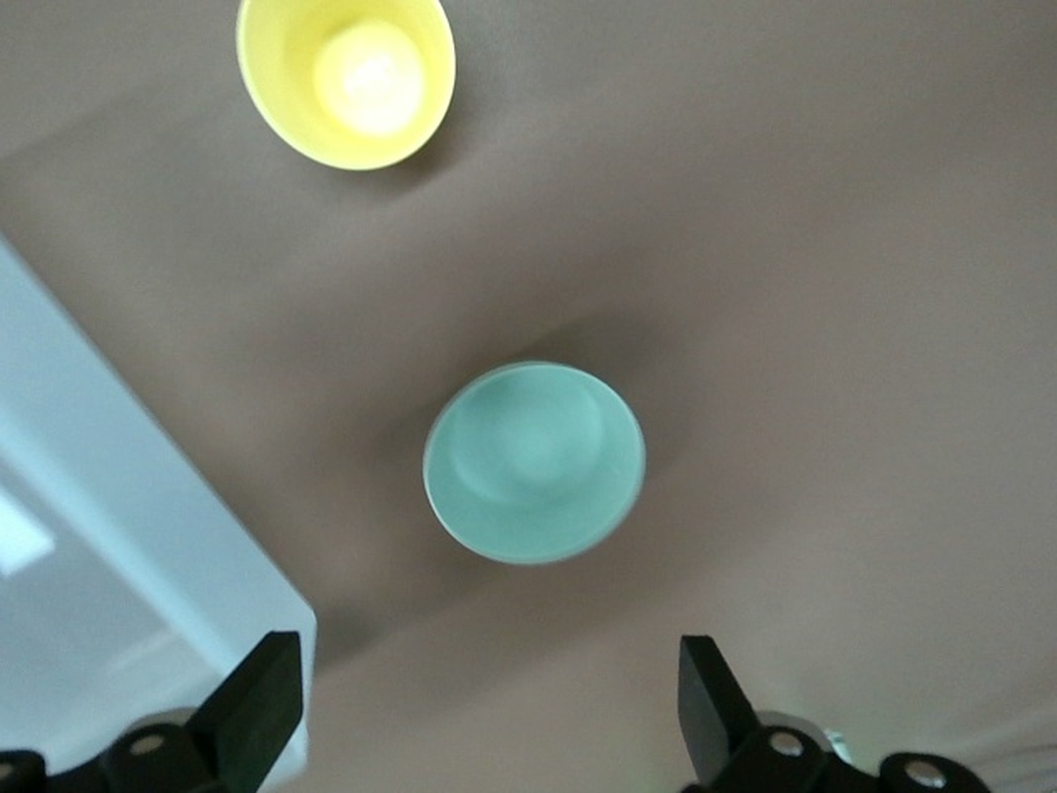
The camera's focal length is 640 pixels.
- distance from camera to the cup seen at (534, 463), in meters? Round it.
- 0.36 m from the camera.
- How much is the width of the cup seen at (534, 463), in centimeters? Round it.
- Looks like 11 cm.
